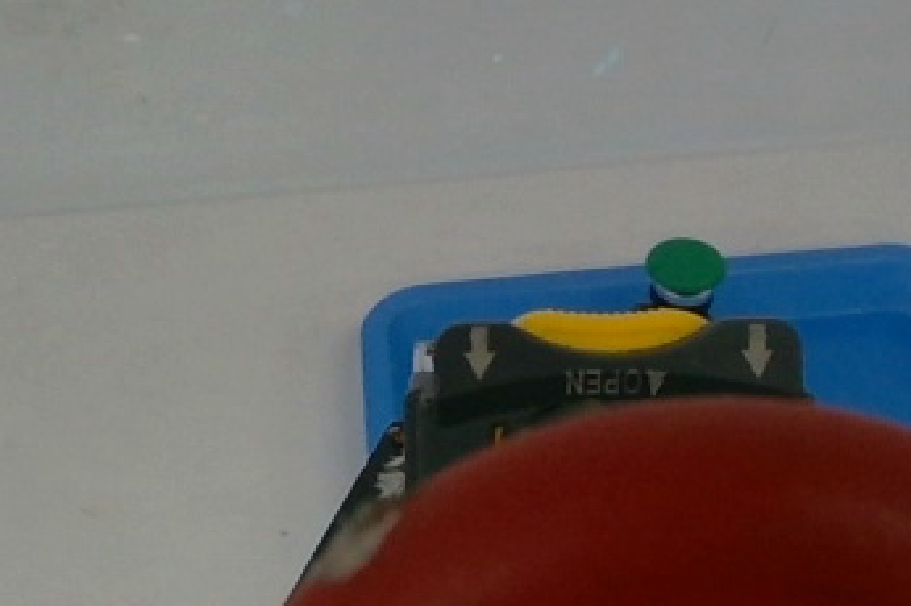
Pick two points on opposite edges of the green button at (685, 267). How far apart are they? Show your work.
True size ≈ 3.8 cm
Edge pixels: (646, 267), (725, 267)
Size in the image = 725 - 646 = 79 px
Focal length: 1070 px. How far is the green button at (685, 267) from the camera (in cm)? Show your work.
Distance from the camera = focal length · true size / size in the image = 1070 · 3.8 / 79 = 51.5 cm
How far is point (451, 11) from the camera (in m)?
0.688
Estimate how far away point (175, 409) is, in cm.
54.1
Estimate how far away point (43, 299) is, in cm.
61.2
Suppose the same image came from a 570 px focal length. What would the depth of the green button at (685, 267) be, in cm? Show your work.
Distance from the camera = focal length · true size / size in the image = 570 · 3.8 / 79 = 27.4 cm
